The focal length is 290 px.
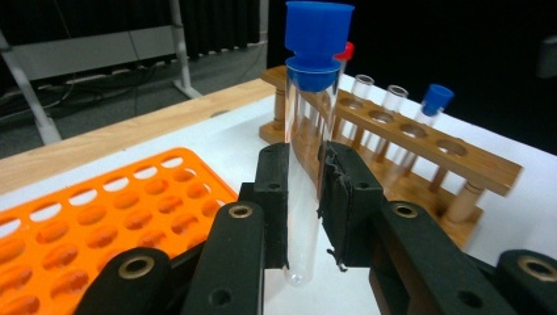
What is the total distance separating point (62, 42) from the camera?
129.3cm

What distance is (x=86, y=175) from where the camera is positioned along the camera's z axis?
286mm

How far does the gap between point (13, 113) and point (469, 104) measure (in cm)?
206.9

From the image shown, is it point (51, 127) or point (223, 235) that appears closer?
point (223, 235)

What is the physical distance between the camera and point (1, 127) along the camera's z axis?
1398mm

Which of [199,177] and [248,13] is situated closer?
[199,177]

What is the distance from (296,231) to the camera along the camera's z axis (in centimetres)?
9.0

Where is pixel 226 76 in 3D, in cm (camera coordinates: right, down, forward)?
(-37.1, -58.3, 203.9)

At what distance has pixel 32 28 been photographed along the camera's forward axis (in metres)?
1.380

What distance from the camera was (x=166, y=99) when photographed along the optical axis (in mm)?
1730

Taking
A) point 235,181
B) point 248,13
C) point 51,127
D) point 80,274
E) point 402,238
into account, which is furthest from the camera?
point 248,13

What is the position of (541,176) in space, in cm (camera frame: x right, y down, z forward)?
(30.8, 2.1, 33.1)

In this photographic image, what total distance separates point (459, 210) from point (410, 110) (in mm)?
251

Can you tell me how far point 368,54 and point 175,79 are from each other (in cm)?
139.4

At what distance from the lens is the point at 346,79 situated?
0.517m

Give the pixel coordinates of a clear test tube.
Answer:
(306, 131)

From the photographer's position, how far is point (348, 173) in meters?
0.081

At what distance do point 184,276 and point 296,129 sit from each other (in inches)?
1.82
